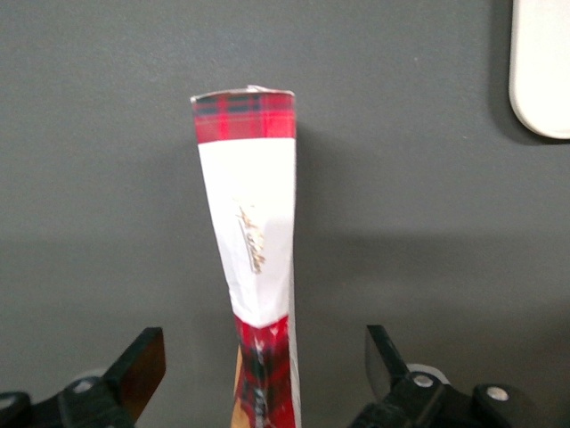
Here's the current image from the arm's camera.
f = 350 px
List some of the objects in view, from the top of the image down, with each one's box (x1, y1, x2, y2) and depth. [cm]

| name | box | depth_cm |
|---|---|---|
| white plastic object | [509, 0, 570, 139] | 21.5 |
| red plaid shortbread package | [191, 86, 300, 428] | 12.4 |

